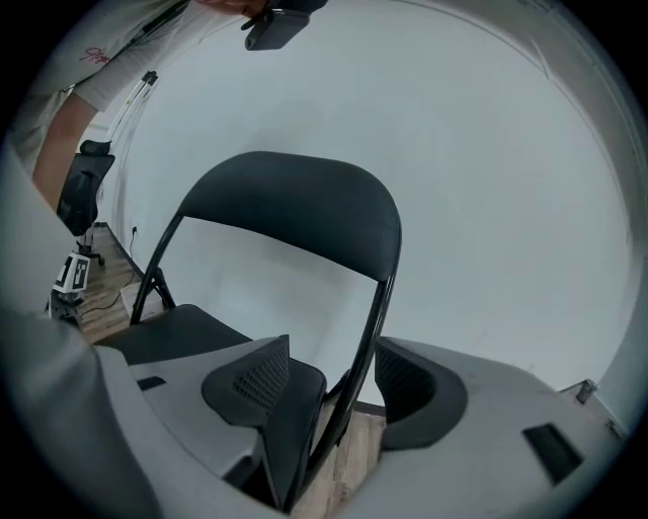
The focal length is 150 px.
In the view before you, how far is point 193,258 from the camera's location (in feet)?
1.039

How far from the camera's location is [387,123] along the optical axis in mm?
295

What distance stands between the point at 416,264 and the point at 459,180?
25.3 cm

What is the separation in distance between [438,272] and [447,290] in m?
0.049

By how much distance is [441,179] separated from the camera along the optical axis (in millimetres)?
291

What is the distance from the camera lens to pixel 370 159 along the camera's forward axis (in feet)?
0.980

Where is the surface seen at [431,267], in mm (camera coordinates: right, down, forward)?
(231, 17, 292)

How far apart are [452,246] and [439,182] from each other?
6.05 inches

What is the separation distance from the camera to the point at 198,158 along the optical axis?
1.057 ft

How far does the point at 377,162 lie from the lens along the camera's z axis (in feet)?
0.978

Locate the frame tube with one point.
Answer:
[369,335]

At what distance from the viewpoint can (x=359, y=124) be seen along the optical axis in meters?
0.299

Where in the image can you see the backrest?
(294, 213)

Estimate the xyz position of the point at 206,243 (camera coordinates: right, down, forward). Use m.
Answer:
(-0.288, -0.037, 0.315)

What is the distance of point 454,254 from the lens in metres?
0.289

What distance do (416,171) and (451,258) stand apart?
0.214 meters
